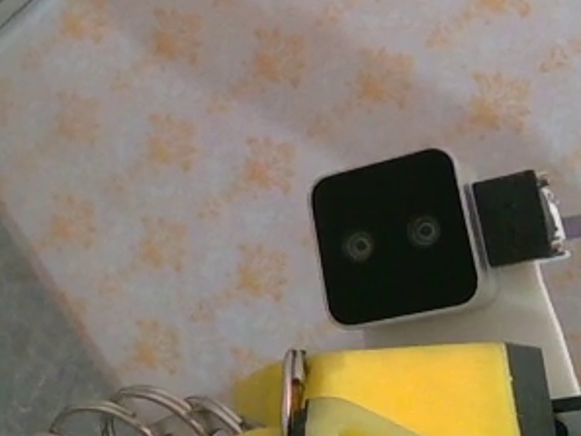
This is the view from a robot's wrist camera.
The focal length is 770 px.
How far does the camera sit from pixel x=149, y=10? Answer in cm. Pixel x=149, y=10 sits about 67.6 cm away.
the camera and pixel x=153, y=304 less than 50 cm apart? no
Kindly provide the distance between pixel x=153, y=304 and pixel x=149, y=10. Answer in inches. About 10.4 in apart.
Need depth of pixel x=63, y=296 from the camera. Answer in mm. Roughly 732 mm from the viewpoint.
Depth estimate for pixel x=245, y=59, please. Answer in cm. Estimated at 66.0 cm.
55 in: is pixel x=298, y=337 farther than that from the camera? no
